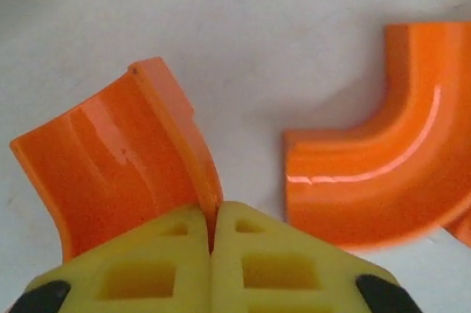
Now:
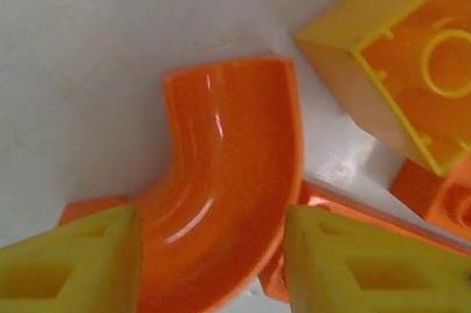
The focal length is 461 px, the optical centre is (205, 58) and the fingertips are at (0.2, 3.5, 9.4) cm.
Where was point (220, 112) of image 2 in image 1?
[442, 64]
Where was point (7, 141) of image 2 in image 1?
[244, 67]
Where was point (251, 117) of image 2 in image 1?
out of view
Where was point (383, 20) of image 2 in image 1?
out of view
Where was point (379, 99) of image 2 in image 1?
out of view
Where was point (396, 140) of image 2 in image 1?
out of view
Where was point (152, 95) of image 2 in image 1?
[374, 44]
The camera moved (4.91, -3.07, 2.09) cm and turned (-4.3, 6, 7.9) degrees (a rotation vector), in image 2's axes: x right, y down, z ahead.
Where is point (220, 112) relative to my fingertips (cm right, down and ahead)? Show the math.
Same point in image 1: (442, 64)
Lens distortion: small
Without the rotation = (442, 64) rotated by (4.3, -6, -7.9) degrees = (381, 2)
Shift in x = 381 − 220 = 161 px
Pixels from centre = 381 − 205 = 176 px
Depth = (focal length × move right − pixels from centre × move ahead) / shift = (461 × 4.91 − 176 × 2.09) / 161 = (2263.51 − 367.84) / 161 = 1895.67 / 161 = 11.8 cm
Right of the camera = (x − centre x) × depth / focal length = (220 − 205) × 11.8 / 461 = 0.4 cm
Down from the camera = (y − centre y) × depth / focal length = (112 − 58) × 11.8 / 461 = 1.4 cm
From the fingertips = (right, down, depth) − fingertips = (0.4, 1.4, 11.8) − (0.2, 3.5, 9.4) = (0.2, -2.1, 2.4) cm
Between the fingers? no
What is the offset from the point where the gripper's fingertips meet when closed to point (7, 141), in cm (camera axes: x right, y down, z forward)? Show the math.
Same point in image 1: (244, 67)
Lens distortion: small
Without the rotation = (244, 67) rotated by (4.3, -6, -7.9) degrees = (194, 30)
Shift in x = 194 − 7 = 187 px
Pixels from centre = 194 − 205 = -11 px
Depth = (focal length × move right − pixels from centre × move ahead) / shift = (461 × 4.91 − (-11) × 2.09) / 187 = (2263.51 − (-22.99)) / 187 = 2286.5 / 187 = 12.2 cm
Right of the camera = (x − centre x) × depth / focal length = (7 − 205) × 12.2 / 461 = -5.2 cm
Down from the camera = (y − centre y) × depth / focal length = (141 − 58) × 12.2 / 461 = 2.2 cm
From the fingertips = (right, down, depth) − fingertips = (-5.2, 2.2, 12.2) − (0.2, 3.5, 9.4) = (-5.4, -1.3, 2.8) cm
Between the fingers? no
